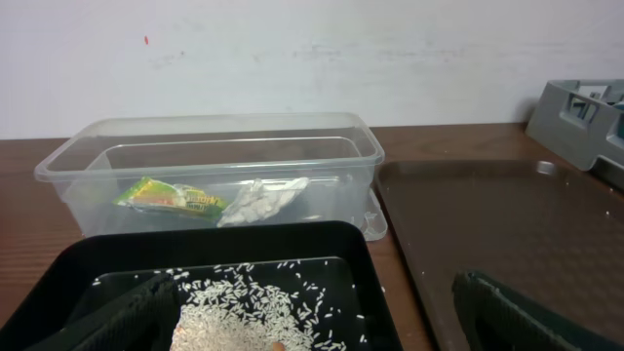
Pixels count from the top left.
How far is the black tray at (x=109, y=257) from the end of the gripper fingers?
About 0.281 m
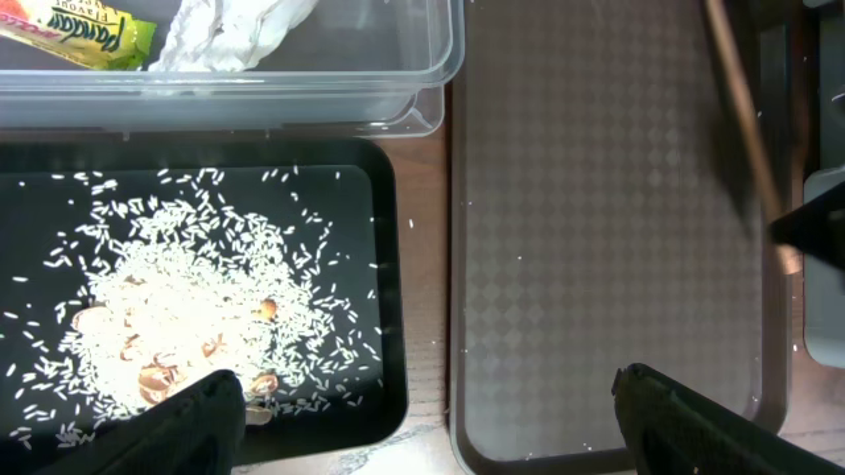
How far is the black tray at (x=353, y=198) from the end of the gripper fingers?
About 0.214 m
